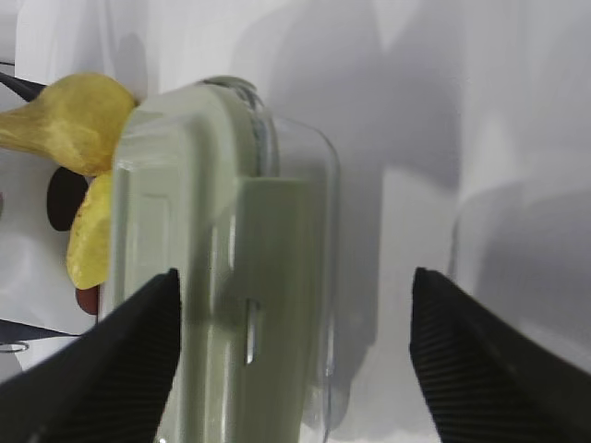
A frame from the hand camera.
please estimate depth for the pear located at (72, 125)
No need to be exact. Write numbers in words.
Three hundred thirteen millimetres
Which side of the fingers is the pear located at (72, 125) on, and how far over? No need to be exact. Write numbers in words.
One hundred forty-seven millimetres left
